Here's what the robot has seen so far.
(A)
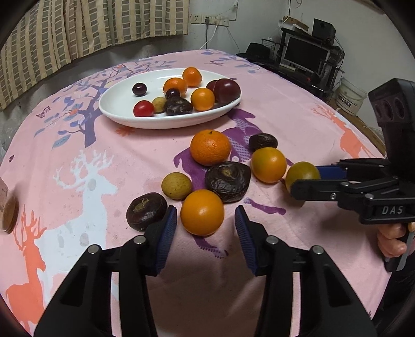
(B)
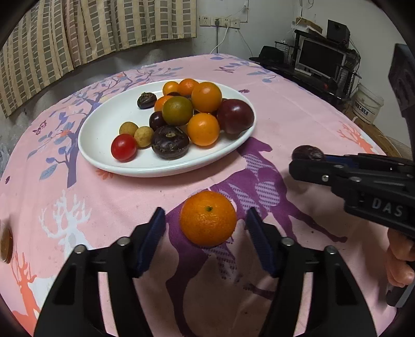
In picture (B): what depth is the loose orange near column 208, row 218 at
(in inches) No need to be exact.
I'd estimate 4 in.

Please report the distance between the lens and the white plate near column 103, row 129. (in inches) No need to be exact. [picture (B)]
Estimated at 8 in.

